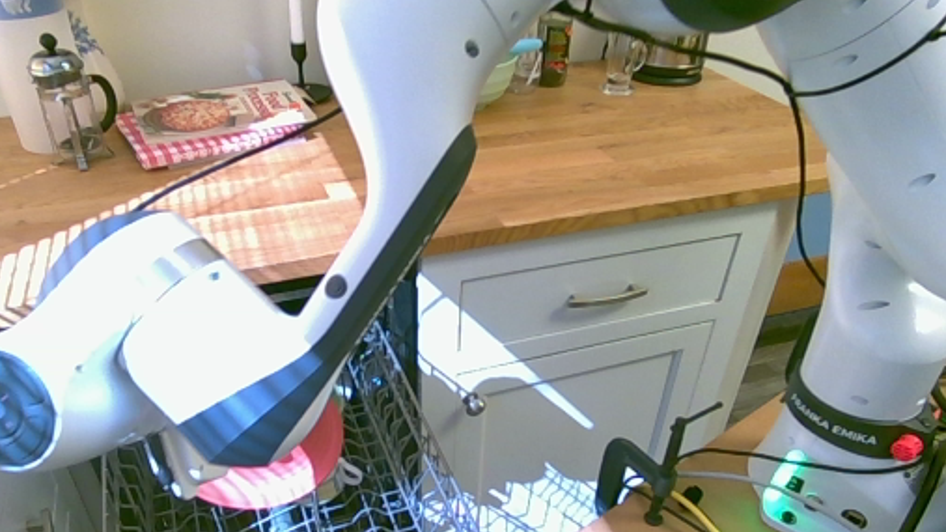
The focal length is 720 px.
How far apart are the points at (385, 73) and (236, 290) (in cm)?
15.5
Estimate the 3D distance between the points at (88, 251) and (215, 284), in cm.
7.4
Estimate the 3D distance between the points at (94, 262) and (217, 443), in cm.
12.6
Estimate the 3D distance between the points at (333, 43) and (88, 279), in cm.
19.0
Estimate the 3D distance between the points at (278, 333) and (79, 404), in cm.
11.8
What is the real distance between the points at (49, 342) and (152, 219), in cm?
9.3
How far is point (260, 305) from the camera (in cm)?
44.4
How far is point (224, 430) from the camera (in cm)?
41.8
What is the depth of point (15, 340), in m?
0.393
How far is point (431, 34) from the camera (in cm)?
36.7
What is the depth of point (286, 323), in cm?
44.4
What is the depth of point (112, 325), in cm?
41.1
